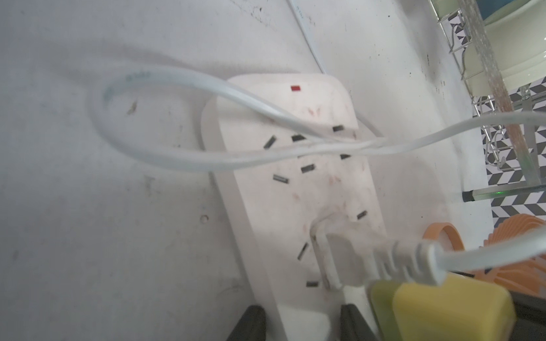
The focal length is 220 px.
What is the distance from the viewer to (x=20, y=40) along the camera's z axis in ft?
0.23

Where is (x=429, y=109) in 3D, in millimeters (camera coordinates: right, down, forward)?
(218, -79, 304)

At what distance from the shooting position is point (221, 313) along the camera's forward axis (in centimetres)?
9.2

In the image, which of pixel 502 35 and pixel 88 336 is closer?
pixel 88 336

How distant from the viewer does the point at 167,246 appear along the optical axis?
0.276 ft

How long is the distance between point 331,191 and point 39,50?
120 millimetres

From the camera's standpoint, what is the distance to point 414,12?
322 mm

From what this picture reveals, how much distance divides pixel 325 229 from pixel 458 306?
2.18 inches

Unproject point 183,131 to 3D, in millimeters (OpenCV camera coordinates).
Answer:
(-37, -15, 93)

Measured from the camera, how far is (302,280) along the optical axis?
0.319 ft

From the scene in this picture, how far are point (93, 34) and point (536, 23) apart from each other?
0.38 metres

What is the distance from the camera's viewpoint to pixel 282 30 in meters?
0.14

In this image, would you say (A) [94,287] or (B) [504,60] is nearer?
(A) [94,287]

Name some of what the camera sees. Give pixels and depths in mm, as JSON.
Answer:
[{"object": "power strip", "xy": [324, 193], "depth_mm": 111}]

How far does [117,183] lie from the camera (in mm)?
78

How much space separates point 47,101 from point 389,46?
287mm

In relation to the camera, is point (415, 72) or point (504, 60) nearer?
point (504, 60)

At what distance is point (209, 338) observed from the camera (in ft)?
0.29
